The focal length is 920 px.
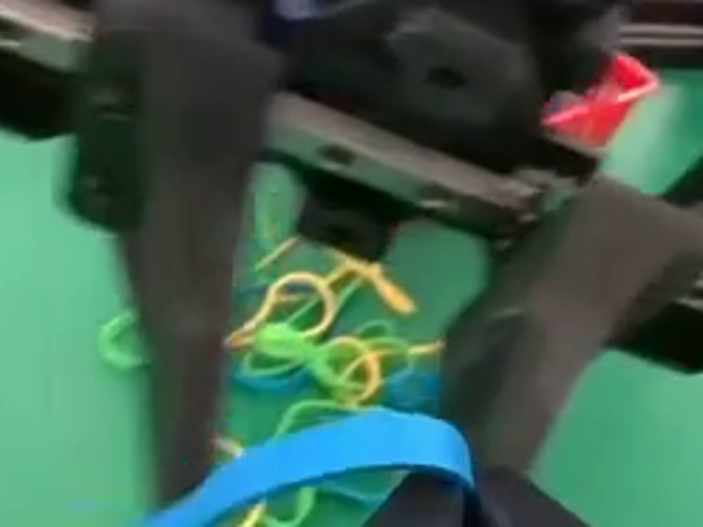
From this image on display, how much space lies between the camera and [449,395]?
171 millimetres

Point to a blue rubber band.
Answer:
(313, 454)

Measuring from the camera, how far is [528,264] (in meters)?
0.17

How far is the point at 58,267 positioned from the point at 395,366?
0.16 m

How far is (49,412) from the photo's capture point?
36.0cm

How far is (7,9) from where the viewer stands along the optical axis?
160 millimetres

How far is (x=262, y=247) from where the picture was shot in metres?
0.43

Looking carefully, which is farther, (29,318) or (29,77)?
(29,318)

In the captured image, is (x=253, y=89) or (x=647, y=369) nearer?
(x=253, y=89)

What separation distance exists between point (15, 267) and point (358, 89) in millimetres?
285

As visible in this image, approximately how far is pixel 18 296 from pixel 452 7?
11.53 inches

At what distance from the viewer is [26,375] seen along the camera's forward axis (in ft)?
1.22

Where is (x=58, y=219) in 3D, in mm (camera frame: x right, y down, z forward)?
(-136, -20, 435)

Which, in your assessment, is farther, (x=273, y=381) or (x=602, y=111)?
(x=602, y=111)

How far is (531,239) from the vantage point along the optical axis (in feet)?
0.56

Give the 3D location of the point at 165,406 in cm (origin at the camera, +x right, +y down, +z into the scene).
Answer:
(-2.7, 2.1, 13.5)

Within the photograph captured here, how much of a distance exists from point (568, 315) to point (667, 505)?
245mm

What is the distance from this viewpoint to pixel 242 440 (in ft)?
1.18
